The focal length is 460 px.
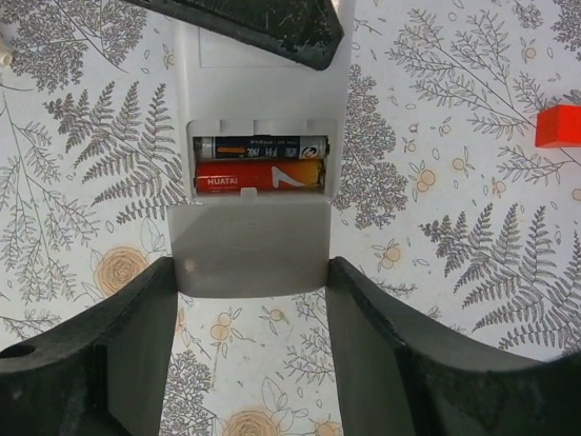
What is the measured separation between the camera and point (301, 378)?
32.6 centimetres

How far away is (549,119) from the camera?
327mm

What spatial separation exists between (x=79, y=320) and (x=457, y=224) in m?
0.294

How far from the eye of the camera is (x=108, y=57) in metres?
0.321

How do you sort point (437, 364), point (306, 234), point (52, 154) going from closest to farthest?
point (437, 364)
point (306, 234)
point (52, 154)

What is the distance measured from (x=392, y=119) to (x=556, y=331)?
0.625 feet

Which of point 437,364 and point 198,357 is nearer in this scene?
point 437,364

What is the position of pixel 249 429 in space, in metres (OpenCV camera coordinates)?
(-0.030, 0.150, 0.323)

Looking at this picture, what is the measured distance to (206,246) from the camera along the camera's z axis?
0.134 metres

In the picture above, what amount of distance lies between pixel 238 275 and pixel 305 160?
0.145 ft

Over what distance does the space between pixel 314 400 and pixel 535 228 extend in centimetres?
20.0

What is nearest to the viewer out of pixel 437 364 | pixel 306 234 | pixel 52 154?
pixel 437 364

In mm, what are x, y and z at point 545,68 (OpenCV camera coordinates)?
(184, -108, 342)

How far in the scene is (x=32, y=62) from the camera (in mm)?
317

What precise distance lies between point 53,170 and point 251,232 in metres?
0.247

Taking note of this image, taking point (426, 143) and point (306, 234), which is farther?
point (426, 143)

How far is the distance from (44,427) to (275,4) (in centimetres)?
10.9

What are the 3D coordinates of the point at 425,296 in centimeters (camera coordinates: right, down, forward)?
(9.5, 5.6, 33.3)

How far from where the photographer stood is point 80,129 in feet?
1.046

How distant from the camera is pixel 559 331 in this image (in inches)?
13.34

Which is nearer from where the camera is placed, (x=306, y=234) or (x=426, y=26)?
(x=306, y=234)

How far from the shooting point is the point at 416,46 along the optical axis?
0.336m

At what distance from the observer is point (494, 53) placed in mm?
339
